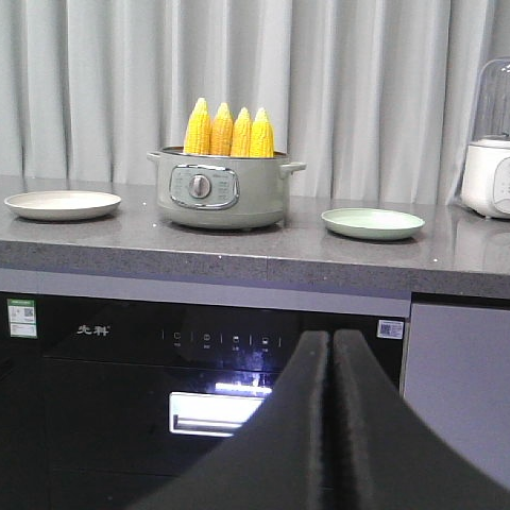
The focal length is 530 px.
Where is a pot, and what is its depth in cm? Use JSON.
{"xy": [207, 191], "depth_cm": 89.1}
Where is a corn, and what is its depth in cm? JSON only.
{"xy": [198, 137], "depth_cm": 101.8}
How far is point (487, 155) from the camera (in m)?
1.217
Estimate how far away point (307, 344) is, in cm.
11.1
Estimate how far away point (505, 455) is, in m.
0.882
